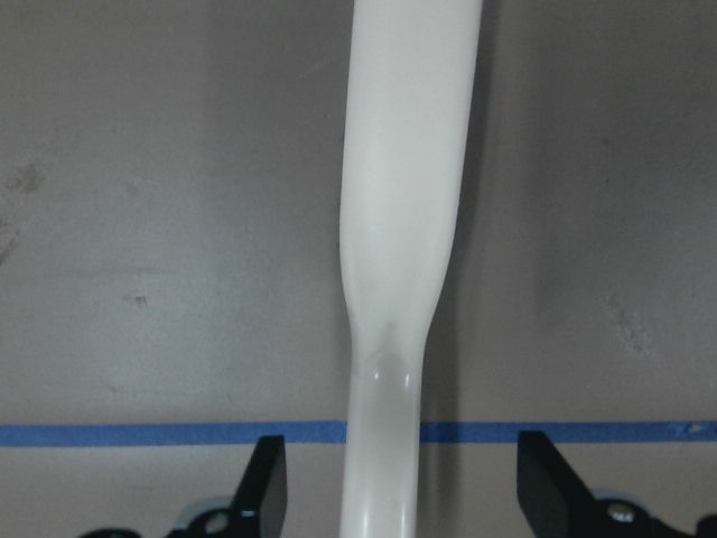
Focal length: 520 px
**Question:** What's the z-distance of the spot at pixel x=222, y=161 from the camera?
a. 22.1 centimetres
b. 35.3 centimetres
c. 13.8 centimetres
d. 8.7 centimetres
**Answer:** a

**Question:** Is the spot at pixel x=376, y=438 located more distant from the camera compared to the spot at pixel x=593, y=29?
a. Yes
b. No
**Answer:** b

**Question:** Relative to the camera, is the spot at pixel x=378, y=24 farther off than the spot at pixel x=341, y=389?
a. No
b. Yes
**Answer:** a

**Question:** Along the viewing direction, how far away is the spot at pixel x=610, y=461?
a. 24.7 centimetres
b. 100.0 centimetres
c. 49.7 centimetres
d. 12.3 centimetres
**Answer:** a

